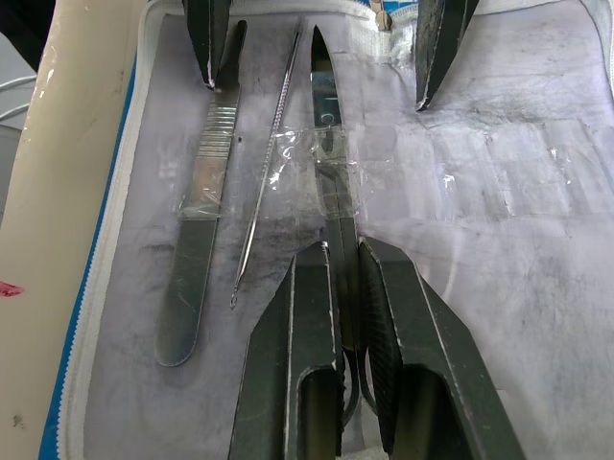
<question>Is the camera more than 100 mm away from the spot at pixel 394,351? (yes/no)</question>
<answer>no</answer>
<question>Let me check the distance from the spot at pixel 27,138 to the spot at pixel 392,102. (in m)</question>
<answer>about 0.112 m</answer>
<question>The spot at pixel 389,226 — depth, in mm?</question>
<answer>about 106 mm</answer>
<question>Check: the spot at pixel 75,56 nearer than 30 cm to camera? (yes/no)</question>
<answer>yes</answer>
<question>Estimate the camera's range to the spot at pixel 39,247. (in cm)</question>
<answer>about 10.0 cm</answer>
